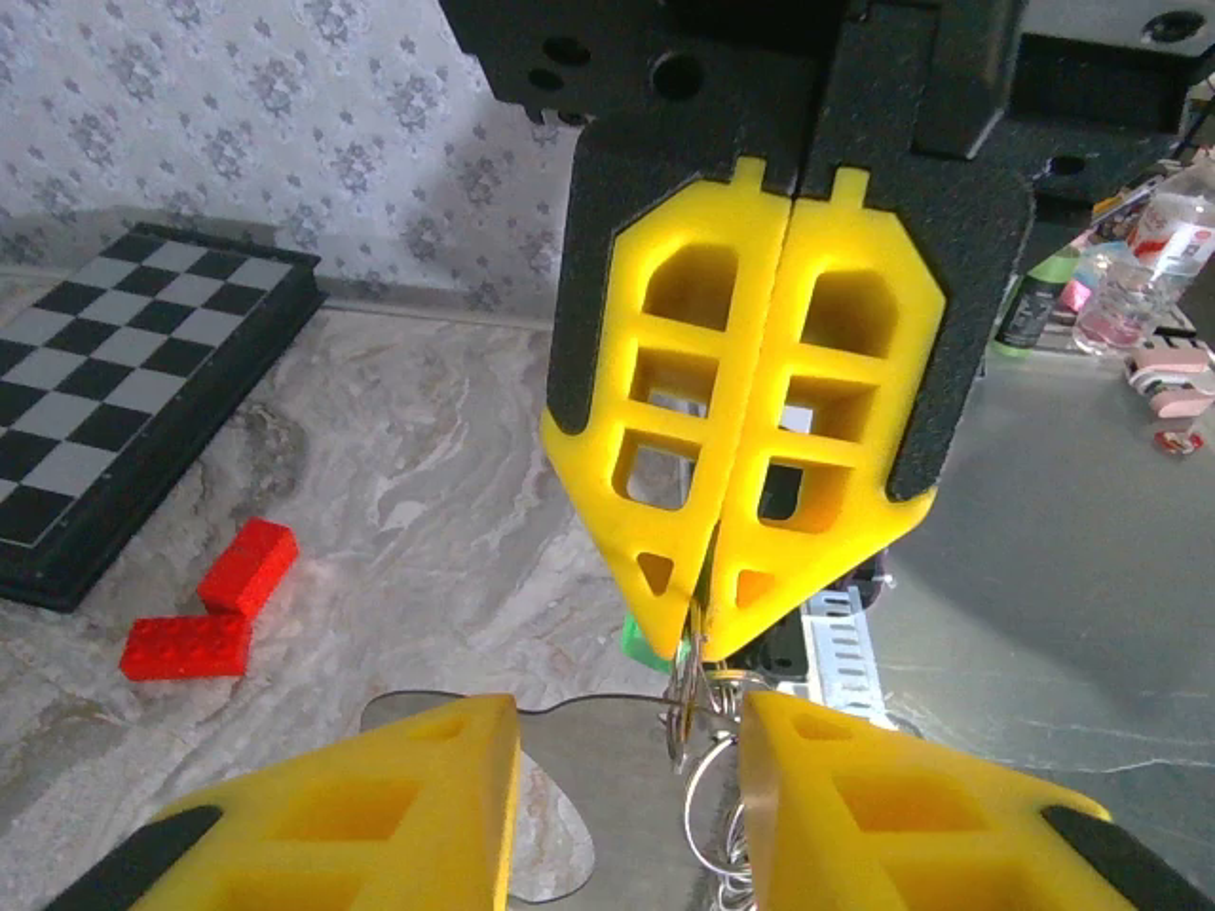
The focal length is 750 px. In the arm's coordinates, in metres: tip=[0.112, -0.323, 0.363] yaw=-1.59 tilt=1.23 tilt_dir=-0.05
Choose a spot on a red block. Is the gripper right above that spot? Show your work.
Red block: at (262, 551)
Going straight down, the gripper lands: below the picture
Gap right in the picture ≈ -0.206 m
Gap up in the picture ≈ 0.246 m
Picture right, in the arm's axes = (cos(yaw), sin(yaw)) = (cos(-1.59), sin(-1.59)) = (-0.019, -1.000)
Picture up, in the arm's axes = (-sin(yaw), cos(yaw)) = (1.000, -0.019)
Move = gap right × picture right + gap up × picture up = -0.206 × (-0.019, -1.000) + 0.246 × (1.000, -0.019) = (0.250, 0.201) m
Target = tip + move = (0.112, -0.323) + (0.250, 0.201) = (0.362, -0.122) m
Distance to move = √(0.250² + 0.201²) = 0.321 m
Lined up (within 0.02 m)? 0.321 ≥ 0.02, so no
